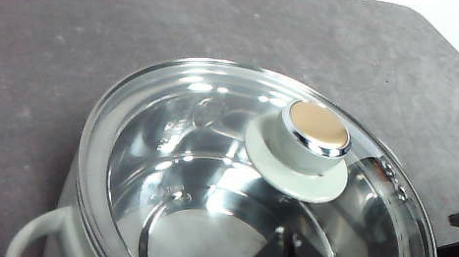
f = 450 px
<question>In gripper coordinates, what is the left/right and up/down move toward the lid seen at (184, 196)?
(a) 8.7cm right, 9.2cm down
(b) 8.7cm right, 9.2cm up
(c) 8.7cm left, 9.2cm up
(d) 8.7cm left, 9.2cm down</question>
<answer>d</answer>
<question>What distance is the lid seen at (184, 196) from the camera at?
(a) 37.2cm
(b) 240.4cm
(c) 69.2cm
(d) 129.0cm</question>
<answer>a</answer>
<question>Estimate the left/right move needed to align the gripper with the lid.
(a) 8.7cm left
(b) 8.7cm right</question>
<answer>a</answer>
